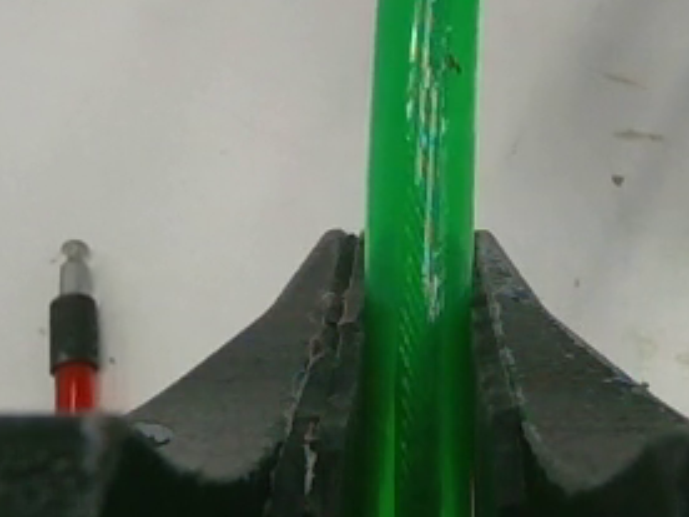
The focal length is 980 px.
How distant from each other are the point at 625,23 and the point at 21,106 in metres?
0.247

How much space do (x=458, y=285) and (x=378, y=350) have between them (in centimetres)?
1.2

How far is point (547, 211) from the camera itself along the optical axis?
307mm

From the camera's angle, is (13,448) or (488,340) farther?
(488,340)

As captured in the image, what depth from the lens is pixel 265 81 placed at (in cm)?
36.8

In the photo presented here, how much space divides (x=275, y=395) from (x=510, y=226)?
9.15 inches

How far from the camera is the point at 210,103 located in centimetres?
37.4

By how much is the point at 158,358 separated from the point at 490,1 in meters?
0.170

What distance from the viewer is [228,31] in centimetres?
38.3

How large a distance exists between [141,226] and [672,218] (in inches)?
7.45

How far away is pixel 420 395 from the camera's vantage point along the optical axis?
11.1 centimetres

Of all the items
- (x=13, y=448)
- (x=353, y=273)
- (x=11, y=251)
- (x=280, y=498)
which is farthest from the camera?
(x=11, y=251)

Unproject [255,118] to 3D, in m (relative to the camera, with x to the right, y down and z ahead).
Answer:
(-0.033, -0.052, 0.363)

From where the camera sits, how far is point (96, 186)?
1.252ft

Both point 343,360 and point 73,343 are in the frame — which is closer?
point 343,360

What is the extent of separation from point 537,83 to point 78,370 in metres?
0.182

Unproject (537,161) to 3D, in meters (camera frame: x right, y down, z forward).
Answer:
(0.063, -0.032, 0.314)

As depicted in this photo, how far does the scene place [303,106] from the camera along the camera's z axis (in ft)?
1.172

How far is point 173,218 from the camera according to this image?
0.362 metres

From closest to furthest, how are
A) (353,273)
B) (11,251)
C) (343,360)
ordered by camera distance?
(343,360) → (353,273) → (11,251)

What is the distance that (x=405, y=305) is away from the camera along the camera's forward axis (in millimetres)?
111

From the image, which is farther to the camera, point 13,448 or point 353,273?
point 353,273

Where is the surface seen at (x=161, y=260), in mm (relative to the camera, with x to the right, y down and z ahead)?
(-65, 0, 358)
